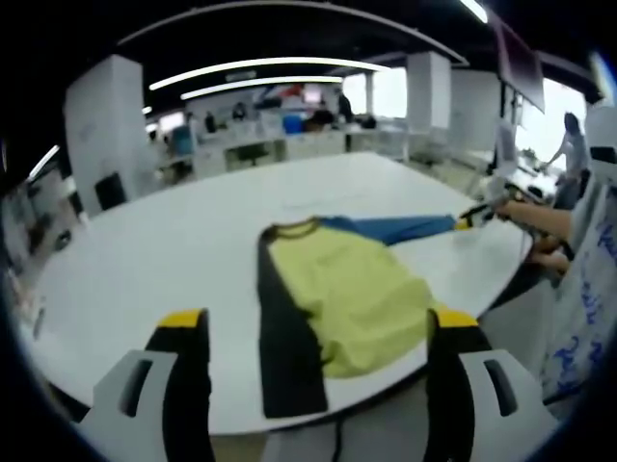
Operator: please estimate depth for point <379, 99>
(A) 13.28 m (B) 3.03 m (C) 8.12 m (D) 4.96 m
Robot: D
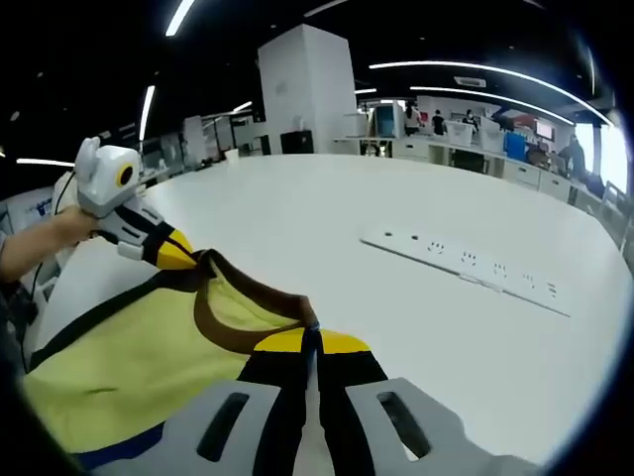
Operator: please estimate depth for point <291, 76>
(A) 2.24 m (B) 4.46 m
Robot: A
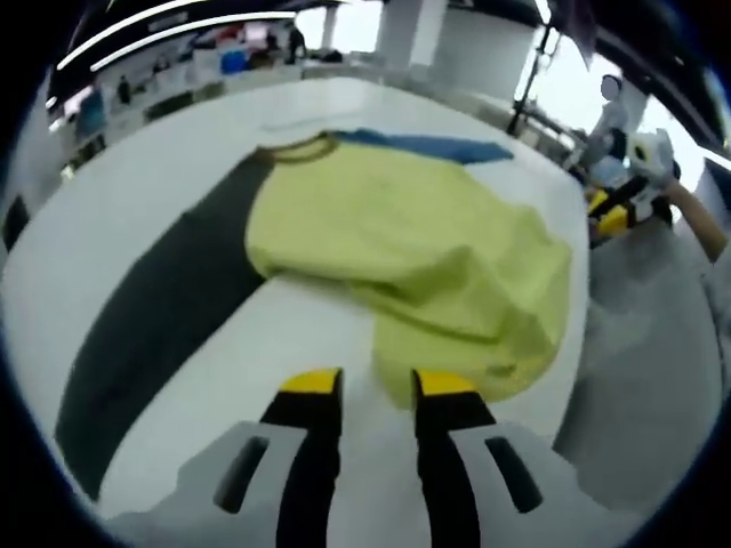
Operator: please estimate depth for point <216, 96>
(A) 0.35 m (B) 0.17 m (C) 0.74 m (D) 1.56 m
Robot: D
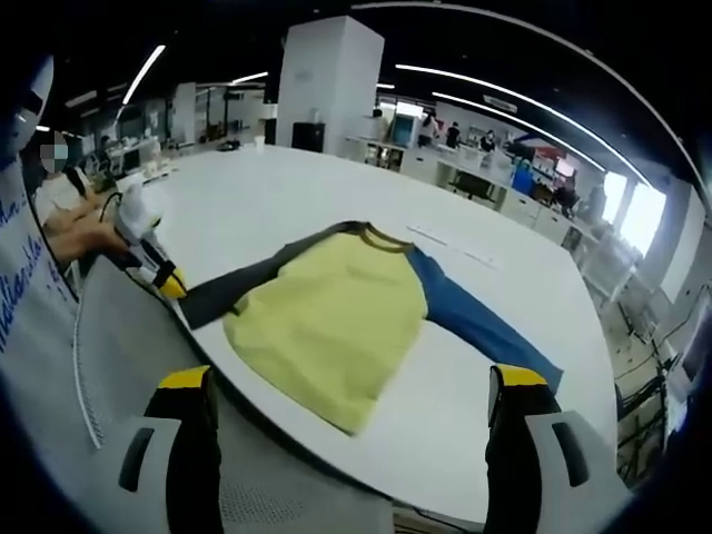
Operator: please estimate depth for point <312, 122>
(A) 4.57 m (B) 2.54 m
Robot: B
